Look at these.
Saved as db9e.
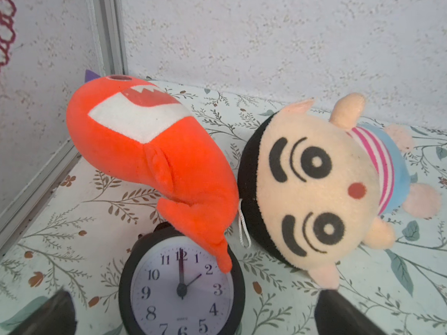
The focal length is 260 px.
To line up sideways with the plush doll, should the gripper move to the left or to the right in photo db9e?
right
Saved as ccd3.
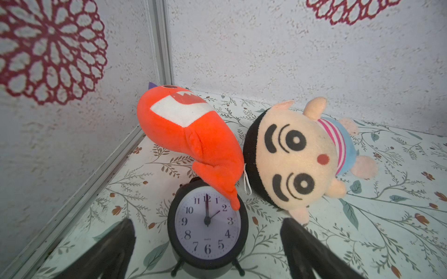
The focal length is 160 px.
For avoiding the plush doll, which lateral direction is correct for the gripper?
left
